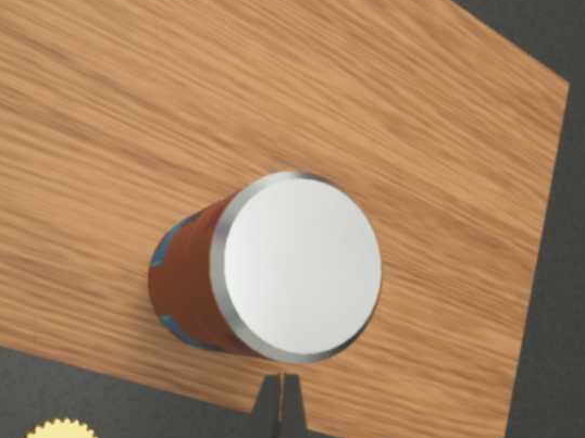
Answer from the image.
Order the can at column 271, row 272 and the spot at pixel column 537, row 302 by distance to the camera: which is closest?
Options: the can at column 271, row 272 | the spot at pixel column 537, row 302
the can at column 271, row 272

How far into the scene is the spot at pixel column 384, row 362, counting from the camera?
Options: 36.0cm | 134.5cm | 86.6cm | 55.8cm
36.0cm

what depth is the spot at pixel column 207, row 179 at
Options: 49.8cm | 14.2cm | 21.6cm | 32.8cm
32.8cm

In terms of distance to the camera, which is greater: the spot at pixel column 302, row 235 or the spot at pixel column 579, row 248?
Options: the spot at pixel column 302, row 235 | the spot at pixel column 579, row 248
the spot at pixel column 579, row 248

